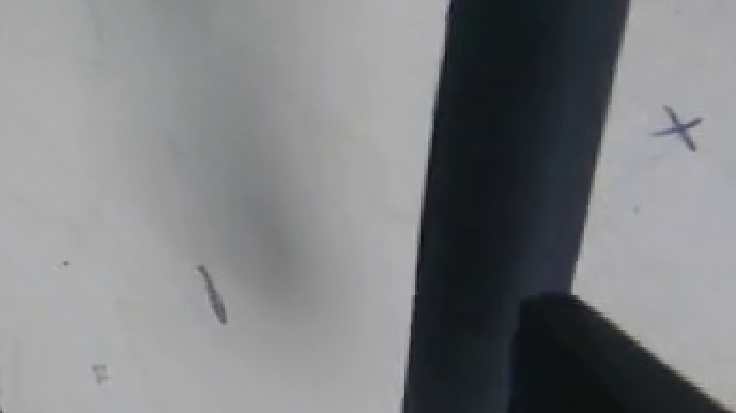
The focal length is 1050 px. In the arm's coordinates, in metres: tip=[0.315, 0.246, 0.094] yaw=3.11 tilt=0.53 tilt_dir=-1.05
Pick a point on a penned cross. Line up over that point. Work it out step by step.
Penned cross: at (679, 129)
Where the gripper would land: (392, 291)
Offset right in the image: about 0.056 m
Offset up in the image: about 0.035 m
Image right, in the arm's axes = (cos(yaw), sin(yaw)) = (cos(3.11), sin(3.11)) = (-1.000, 0.032)
Image up, in the arm's axes = (-sin(yaw), cos(yaw)) = (-0.032, -1.000)
Move = offset right * image right + offset up * image up = 0.056 * (-1.000, 0.032) + 0.035 * (-0.032, -1.000) = (-0.057, -0.033) m
Goal = tip + move = (0.315, 0.246) + (-0.057, -0.033) = (0.258, 0.213) m
Distance to move = sqrt((-0.057)^2 + (-0.033)^2) = 0.066 m
Lined up before the move (within 0.02 m)? 0.066 >= 0.02, so no
